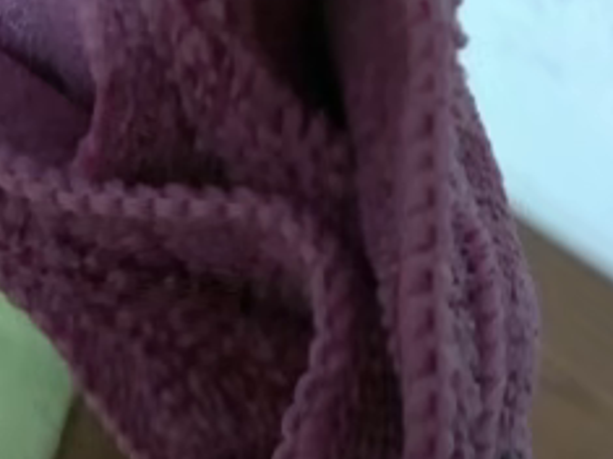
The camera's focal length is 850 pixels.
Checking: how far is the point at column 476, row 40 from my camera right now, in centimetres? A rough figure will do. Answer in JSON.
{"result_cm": 36}
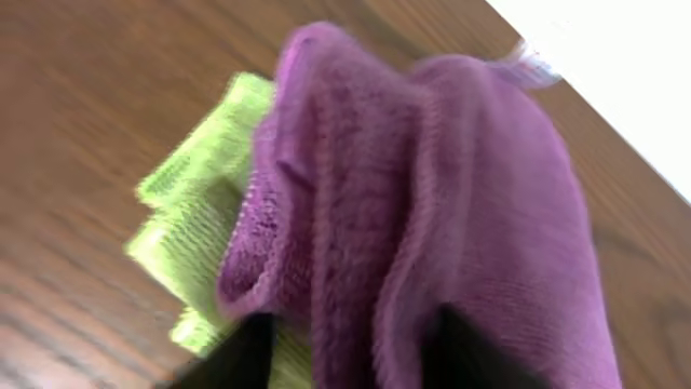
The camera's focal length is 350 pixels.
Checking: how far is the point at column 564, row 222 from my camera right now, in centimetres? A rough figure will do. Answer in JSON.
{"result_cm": 13}
